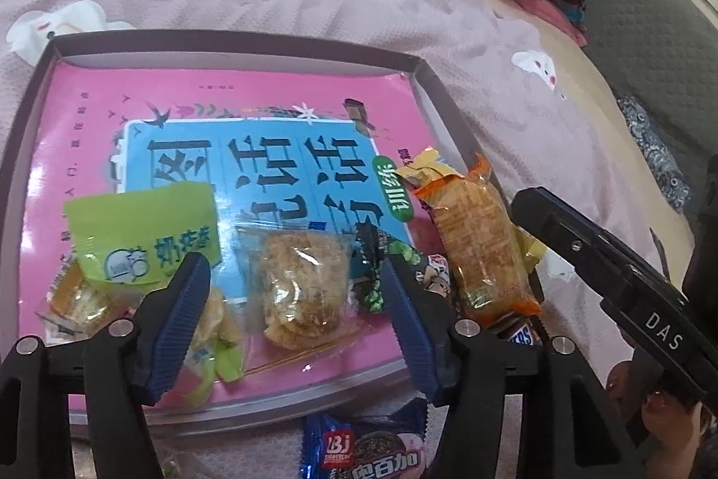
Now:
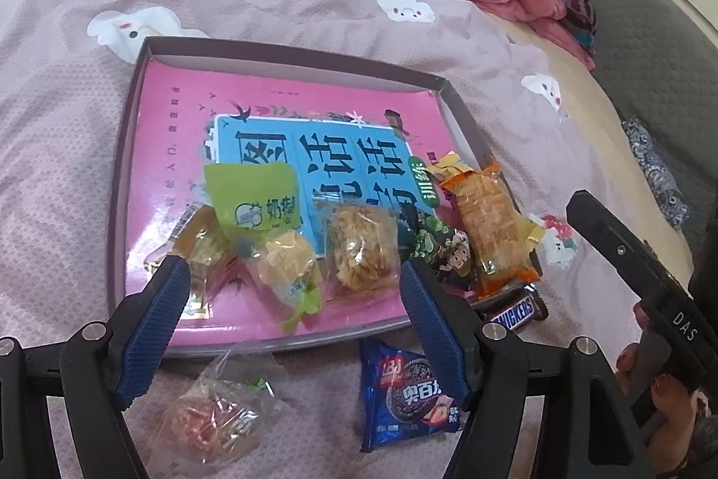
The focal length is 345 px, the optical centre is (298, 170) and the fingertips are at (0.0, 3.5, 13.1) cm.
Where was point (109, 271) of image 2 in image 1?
out of view
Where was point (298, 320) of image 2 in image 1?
[208, 390]
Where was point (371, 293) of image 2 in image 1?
[312, 353]
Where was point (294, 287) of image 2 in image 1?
[198, 352]
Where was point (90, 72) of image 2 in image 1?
out of view
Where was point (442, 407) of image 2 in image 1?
out of view
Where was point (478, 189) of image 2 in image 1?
[462, 200]
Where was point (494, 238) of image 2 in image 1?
[482, 263]
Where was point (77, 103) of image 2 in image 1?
out of view
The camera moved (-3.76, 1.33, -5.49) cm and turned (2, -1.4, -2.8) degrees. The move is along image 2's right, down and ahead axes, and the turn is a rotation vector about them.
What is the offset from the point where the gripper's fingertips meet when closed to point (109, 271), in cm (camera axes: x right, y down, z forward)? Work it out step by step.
Same point in image 1: out of view, so can't triangulate
Estimated depth ≈ 14.1 cm
Right of the camera ≈ -9.0 cm
Down from the camera ≈ 4.8 cm
From the fingertips = (right, down, depth) - fingertips = (-9.0, 4.8, 14.1) - (0.0, 3.5, 13.1) = (-9.0, 1.3, 1.0) cm
Is that point where the fingertips would close? no
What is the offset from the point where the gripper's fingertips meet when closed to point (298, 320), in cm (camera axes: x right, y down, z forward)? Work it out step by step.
Same point in image 1: (208, 390)
Lens distortion: too large to triangulate
Estimated depth ≈ 16.6 cm
Right of the camera ≈ 0.0 cm
Down from the camera ≈ 7.8 cm
From the fingertips = (right, down, depth) - fingertips = (0.0, 7.8, 16.6) - (0.0, 3.5, 13.1) = (0.0, 4.3, 3.5) cm
Is that point where the fingertips would close? no
